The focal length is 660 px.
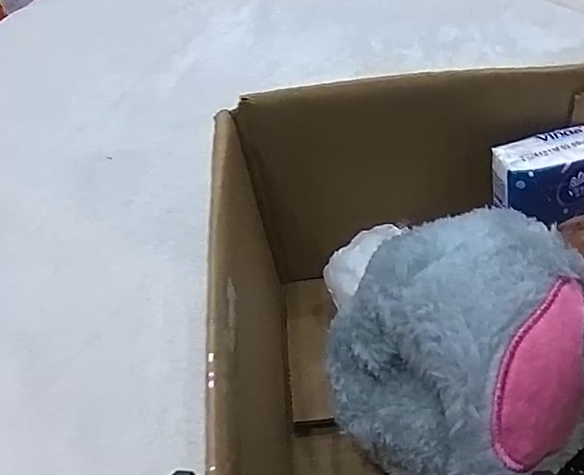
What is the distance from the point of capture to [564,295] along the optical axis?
0.527ft

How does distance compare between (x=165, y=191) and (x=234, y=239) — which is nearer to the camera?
(x=234, y=239)

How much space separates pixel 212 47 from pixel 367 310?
1.055 ft

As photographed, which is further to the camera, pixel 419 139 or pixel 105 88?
pixel 105 88

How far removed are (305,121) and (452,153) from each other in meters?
0.055

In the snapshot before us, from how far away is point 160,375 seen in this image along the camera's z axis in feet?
0.905

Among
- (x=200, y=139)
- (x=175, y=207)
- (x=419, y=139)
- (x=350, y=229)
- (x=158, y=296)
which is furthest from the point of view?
(x=200, y=139)

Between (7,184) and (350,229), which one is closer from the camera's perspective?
(350,229)

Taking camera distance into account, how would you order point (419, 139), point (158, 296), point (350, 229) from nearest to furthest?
point (419, 139), point (350, 229), point (158, 296)

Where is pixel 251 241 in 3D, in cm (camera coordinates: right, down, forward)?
(-1.3, 0.1, 22.0)

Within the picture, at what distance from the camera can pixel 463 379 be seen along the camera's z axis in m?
0.155

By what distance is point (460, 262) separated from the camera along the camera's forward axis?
168 mm

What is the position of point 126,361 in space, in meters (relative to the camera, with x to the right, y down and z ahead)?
(-0.075, 0.053, 0.285)

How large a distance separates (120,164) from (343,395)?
239 millimetres

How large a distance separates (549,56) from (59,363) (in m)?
0.324

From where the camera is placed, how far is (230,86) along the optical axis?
41.4 centimetres

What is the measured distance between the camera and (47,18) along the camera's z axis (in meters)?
0.563

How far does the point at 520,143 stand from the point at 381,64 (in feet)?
0.651

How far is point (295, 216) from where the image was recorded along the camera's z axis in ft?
0.830

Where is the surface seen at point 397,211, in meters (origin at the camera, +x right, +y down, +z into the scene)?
(0.040, -0.010, 0.252)

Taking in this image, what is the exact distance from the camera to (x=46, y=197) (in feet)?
1.245

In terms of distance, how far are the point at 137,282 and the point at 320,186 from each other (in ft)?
0.390

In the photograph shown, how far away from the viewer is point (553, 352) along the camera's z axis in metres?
0.155
